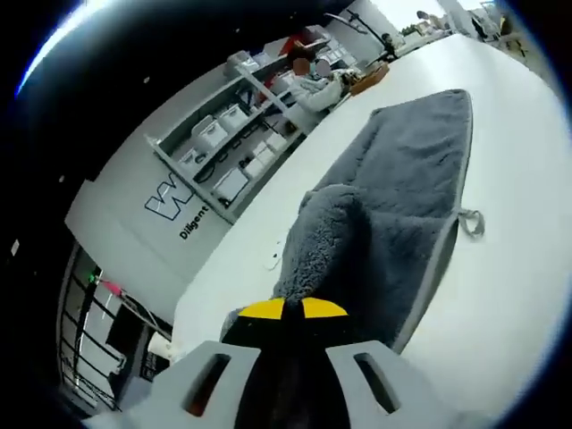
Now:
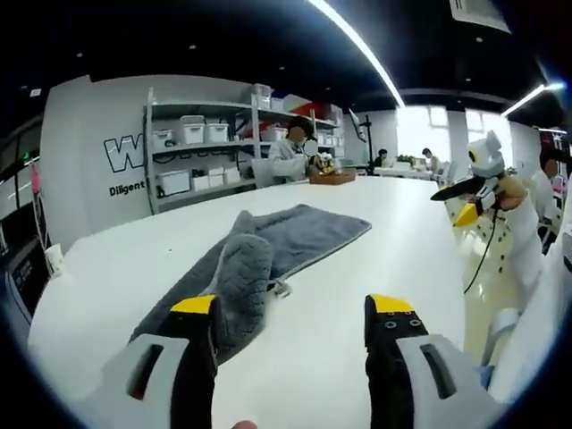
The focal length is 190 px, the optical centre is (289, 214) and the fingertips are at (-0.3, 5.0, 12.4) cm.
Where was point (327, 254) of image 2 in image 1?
[469, 141]
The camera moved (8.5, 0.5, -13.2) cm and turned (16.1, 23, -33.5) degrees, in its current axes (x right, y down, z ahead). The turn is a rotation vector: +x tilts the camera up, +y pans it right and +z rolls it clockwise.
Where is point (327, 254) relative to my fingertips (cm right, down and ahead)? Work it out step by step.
In image 1: (469, 141)
Lens distortion: too large to triangulate
Depth by eye ≈ 36.8 cm
Right of the camera ≈ 7.6 cm
Down from the camera ≈ 7.9 cm
From the fingertips = (right, down, depth) − fingertips = (7.6, 7.9, 36.8) − (-0.3, 5.0, 12.4) = (7.9, 2.9, 24.4) cm
Is that point where the fingertips would close? no
